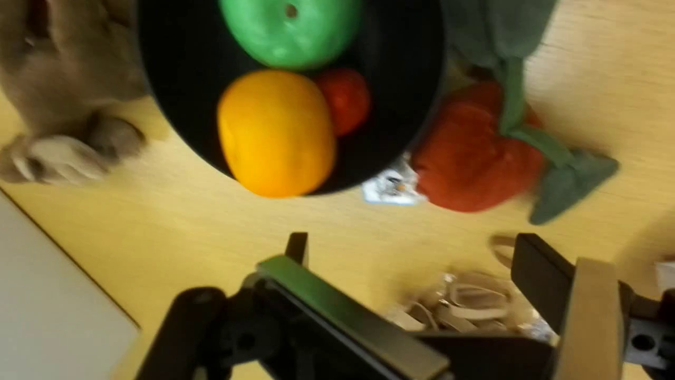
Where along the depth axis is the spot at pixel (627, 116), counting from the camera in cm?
approximately 24.9 centimeters

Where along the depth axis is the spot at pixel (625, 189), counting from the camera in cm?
approximately 27.5 centimeters

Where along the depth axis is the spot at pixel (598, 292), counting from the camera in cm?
approximately 9.3 centimeters

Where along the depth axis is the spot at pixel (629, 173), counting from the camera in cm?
approximately 26.8 centimeters

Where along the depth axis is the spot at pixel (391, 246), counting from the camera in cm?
approximately 34.2 centimeters

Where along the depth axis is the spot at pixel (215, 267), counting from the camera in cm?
approximately 39.6 centimeters

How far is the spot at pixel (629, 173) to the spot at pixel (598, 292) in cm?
approximately 22.7 centimeters

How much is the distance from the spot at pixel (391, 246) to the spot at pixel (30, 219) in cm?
approximately 36.6 centimeters

